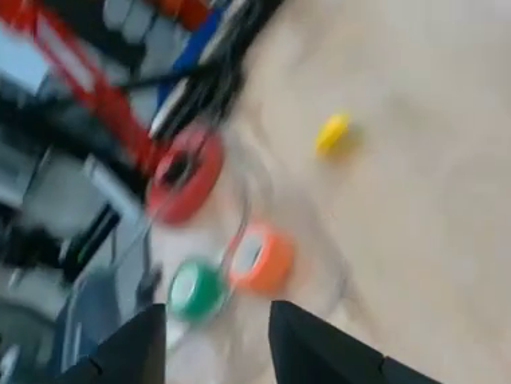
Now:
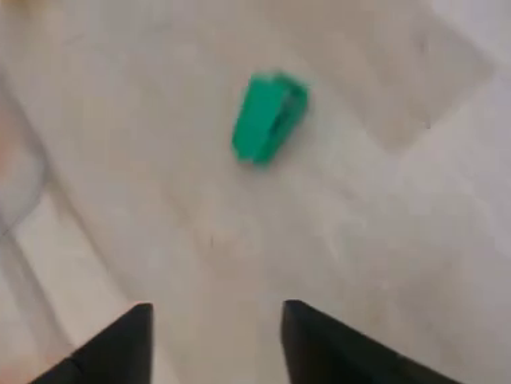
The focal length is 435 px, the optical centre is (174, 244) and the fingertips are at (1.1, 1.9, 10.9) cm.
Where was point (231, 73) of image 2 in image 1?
out of view
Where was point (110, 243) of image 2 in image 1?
[401, 351]
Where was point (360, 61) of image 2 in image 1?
out of view
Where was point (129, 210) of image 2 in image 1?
[425, 322]
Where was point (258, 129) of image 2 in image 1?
out of view
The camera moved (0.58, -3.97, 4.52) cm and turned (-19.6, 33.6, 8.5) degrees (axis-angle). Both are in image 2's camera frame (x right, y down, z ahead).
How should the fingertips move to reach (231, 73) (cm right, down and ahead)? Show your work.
Same point in image 1: out of view, so can't triangulate
Depth by eye ≈ 21.3 cm
Right of the camera = (x − centre x) × depth / focal length = (231 − 174) × 21.3 / 435 = 2.8 cm
Down from the camera = (y − centre y) × depth / focal length = (73 − 244) × 21.3 / 435 = -8.4 cm
From the fingertips = (right, down, depth) − fingertips = (2.8, -8.4, 21.3) − (1.1, 1.9, 10.9) = (1.7, -10.3, 10.4) cm
If I closed now, would that point be between the fingertips? no
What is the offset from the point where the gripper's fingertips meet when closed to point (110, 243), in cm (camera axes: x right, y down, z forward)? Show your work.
Same point in image 1: (401, 351)
Lens distortion: small
With the camera's turn undone = (401, 351) rotated by (19.6, -33.6, -8.5) degrees = (126, 181)
Parallax in y = 181 − 243 = -62 px
Pixels from centre = 181 − 244 = -63 px
Depth = (focal length × move down − pixels from centre × move ahead) / parallax = (435 × (-3.97) − (-63) × 4.52) / (-62) = (-1726.95 − (-284.76)) / (-62) = -1442.19 / (-62) = 23.3 cm
Right of the camera = (x − centre x) × depth / focal length = (110 − 174) × 23.3 / 435 = -3.4 cm
Down from the camera = (y − centre y) × depth / focal length = (243 − 244) × 23.3 / 435 = -0.1 cm
From the fingertips = (right, down, depth) − fingertips = (-3.4, -0.1, 23.3) − (1.1, 1.9, 10.9) = (-4.5, -2.0, 12.4) cm
If I closed now, would that point be between the fingertips? no
